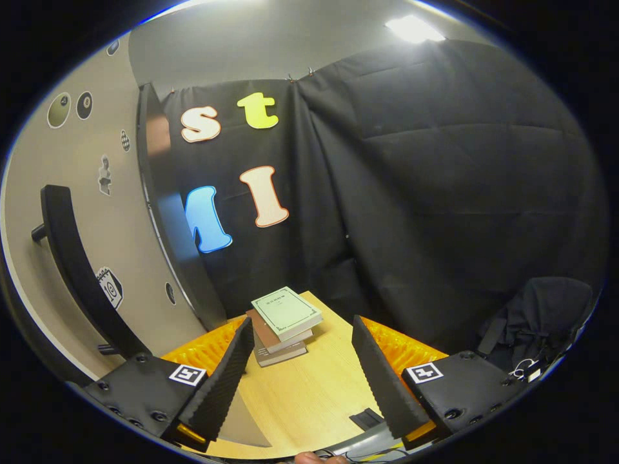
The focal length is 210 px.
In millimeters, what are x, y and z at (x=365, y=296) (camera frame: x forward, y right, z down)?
(958, 282, 362)

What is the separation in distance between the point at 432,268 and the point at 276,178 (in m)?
0.796

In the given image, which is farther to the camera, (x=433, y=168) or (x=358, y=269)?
(x=358, y=269)

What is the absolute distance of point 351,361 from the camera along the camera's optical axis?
0.492m

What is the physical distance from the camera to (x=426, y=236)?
658 mm

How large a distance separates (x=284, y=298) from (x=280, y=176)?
2.030ft

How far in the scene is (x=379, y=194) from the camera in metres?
0.761

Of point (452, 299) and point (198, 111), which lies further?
point (198, 111)

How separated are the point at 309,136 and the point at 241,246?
0.686 m

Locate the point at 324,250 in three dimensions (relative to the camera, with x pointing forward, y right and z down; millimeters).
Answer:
(996, 74, 102)

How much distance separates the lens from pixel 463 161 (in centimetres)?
50.5

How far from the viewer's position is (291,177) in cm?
96.1

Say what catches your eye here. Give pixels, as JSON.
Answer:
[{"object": "open cabinet door", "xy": [80, 213]}]

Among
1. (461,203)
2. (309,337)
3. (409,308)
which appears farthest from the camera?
(409,308)

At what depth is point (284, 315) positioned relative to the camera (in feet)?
2.029

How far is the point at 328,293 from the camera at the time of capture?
104.5 centimetres

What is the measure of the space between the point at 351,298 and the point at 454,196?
742 mm

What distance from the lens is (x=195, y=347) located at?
88mm
